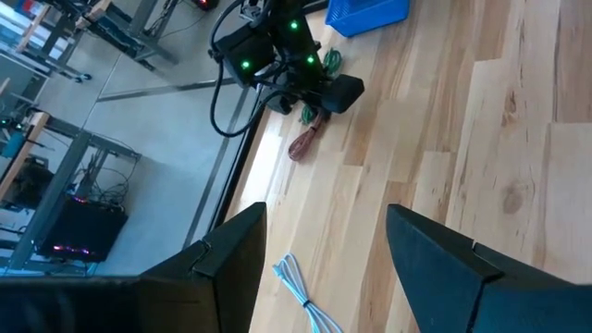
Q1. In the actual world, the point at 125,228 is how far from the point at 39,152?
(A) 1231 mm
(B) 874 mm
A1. (A) 1231 mm

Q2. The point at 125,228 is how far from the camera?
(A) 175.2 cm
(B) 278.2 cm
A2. (B) 278.2 cm

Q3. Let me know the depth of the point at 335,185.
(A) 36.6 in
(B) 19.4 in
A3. (B) 19.4 in

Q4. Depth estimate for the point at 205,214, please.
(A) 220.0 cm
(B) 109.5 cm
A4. (A) 220.0 cm

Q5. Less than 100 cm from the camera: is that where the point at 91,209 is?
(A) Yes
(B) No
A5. (B) No

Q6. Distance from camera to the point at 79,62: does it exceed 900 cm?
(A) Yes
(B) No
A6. (B) No

